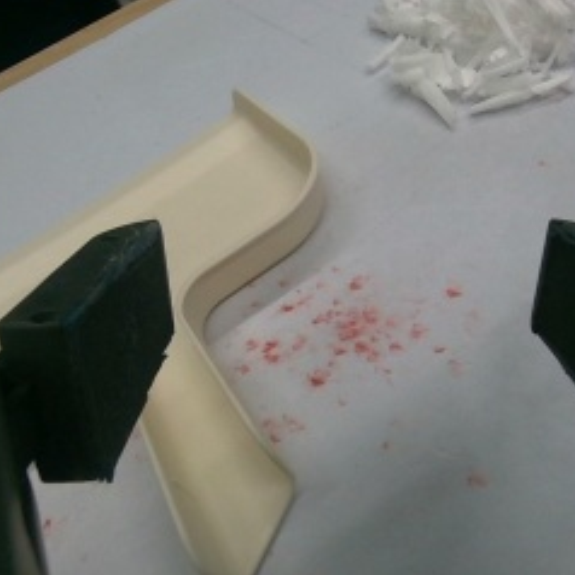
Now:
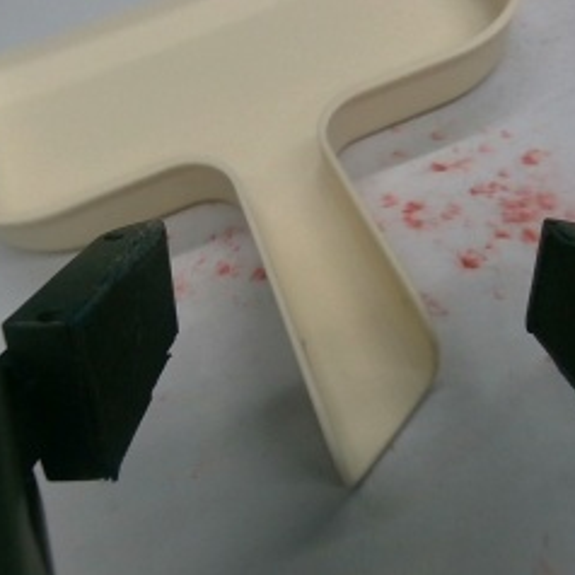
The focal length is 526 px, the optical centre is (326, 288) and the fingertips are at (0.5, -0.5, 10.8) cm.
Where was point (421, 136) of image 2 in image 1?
[272, 286]
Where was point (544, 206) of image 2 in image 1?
[369, 320]
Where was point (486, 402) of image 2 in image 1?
[341, 492]
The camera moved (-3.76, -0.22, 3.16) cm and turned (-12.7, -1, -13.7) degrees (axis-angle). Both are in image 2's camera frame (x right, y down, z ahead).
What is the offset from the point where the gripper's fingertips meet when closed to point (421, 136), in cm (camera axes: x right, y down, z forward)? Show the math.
Match in image 1: (272, 286)
Lens distortion: small
With the camera's turn undone = (272, 286) rotated by (12.7, 1, 13.7) degrees = (296, 156)
Disparity in x = 296 − 421 = -125 px
Pixels from centre = 296 − 326 = -30 px
Depth = (focal length × move right − pixels from centre × move ahead) / disparity = (526 × (-3.76) − (-30) × 3.16) / (-125) = (-1977.76 − (-94.8)) / (-125) = -1882.96 / (-125) = 15.1 cm
Right of the camera = (x − centre x) × depth / focal length = (421 − 326) × 15.1 / 526 = 2.7 cm
Down from the camera = (y − centre y) × depth / focal length = (136 − 288) × 15.1 / 526 = -4.4 cm
Offset = (right, down, depth) − fingertips = (2.7, -4.4, 15.1) − (0.5, -0.5, 10.8) = (2.2, -3.9, 4.3) cm
Would closing now pinch that exact spot? no
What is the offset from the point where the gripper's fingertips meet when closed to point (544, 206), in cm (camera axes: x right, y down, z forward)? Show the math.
Match in image 1: (369, 320)
Lens distortion: small
With the camera's turn undone = (369, 320) rotated by (12.7, 1, 13.7) degrees = (384, 214)
Disparity in x = 384 − 544 = -160 px
Pixels from centre = 384 − 326 = 58 px
Depth = (focal length × move right − pixels from centre × move ahead) / disparity = (526 × (-3.76) − 58 × 3.16) / (-160) = (-1977.76 − 183.28) / (-160) = -2161.04 / (-160) = 13.5 cm
Right of the camera = (x − centre x) × depth / focal length = (544 − 326) × 13.5 / 526 = 5.6 cm
Down from the camera = (y − centre y) × depth / focal length = (206 − 288) × 13.5 / 526 = -2.1 cm
Offset = (right, down, depth) − fingertips = (5.6, -2.1, 13.5) − (0.5, -0.5, 10.8) = (5.1, -1.6, 2.7) cm
Would closing now pinch that exact spot? no
